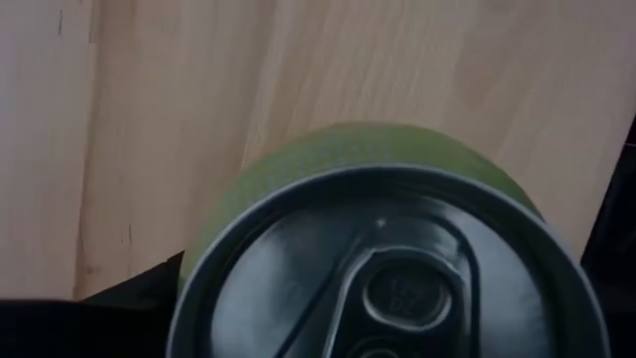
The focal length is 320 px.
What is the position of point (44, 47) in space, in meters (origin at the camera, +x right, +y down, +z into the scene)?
(-0.160, -0.078, 0.184)

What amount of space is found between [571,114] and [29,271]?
33.7 cm

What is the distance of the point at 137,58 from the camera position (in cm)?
18.9

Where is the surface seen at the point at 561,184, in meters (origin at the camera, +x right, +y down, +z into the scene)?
(0.138, 0.001, 0.181)

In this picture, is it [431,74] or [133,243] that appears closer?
[431,74]

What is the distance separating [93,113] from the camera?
0.192 metres

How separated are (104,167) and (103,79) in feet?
0.174

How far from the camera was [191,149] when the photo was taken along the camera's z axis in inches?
7.88

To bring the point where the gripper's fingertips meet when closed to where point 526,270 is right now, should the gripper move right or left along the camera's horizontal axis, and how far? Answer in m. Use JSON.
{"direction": "right", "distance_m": 0.036}

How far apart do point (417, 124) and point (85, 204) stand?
20.4 cm

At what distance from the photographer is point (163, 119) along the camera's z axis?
0.196 meters

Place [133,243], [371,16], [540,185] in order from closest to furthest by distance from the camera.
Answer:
1. [371,16]
2. [540,185]
3. [133,243]

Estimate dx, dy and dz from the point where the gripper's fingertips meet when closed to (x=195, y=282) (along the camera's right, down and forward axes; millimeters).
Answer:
(-38, 3, -39)

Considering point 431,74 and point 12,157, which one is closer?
point 431,74

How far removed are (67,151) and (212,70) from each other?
0.332 ft

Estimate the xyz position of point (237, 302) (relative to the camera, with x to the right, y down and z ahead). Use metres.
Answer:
(-0.019, 0.027, 0.073)

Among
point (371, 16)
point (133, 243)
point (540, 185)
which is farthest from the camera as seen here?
point (133, 243)

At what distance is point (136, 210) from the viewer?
0.202 metres

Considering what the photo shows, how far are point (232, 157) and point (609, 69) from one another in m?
0.219

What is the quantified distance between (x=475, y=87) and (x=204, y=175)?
165mm

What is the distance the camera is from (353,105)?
16.2cm

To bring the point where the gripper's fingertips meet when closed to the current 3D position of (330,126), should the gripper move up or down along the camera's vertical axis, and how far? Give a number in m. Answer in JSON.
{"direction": "up", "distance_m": 0.047}

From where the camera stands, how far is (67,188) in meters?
0.197

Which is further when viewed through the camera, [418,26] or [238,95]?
[238,95]

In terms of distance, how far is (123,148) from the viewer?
0.196m

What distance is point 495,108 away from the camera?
170 millimetres

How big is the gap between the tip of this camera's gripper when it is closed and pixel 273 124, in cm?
7.6
